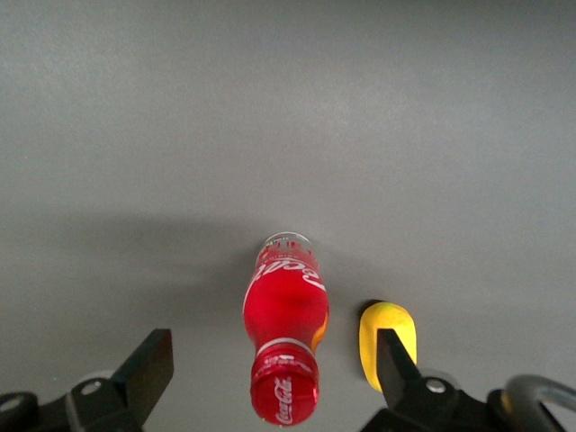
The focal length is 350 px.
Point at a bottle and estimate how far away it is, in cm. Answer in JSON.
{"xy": [286, 299], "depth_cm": 17.5}
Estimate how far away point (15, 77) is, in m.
0.279
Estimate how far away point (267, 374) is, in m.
0.128
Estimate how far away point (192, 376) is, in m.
0.323
